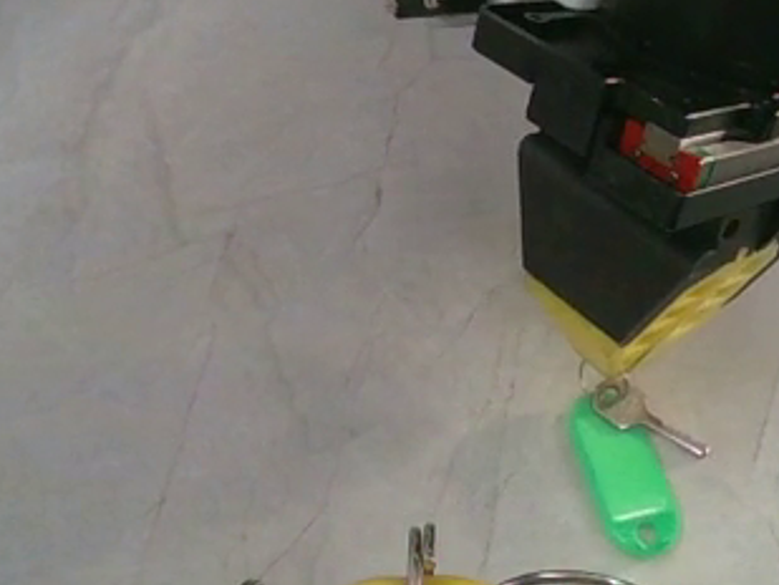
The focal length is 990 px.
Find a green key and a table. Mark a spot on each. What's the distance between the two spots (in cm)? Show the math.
Green key: at (626, 487), depth ≈ 27.5 cm
Table: at (124, 286), depth ≈ 34.3 cm
Difference across the image ≈ 16.8 cm
Depth difference = 34.3 - 27.5 = 6.8 cm
Total distance = √(difference across the image² + depth difference²) = √(16.8² + 6.8²) = 18.1 cm
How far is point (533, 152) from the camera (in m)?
0.245
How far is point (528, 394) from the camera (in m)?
0.300
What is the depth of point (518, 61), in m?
0.217
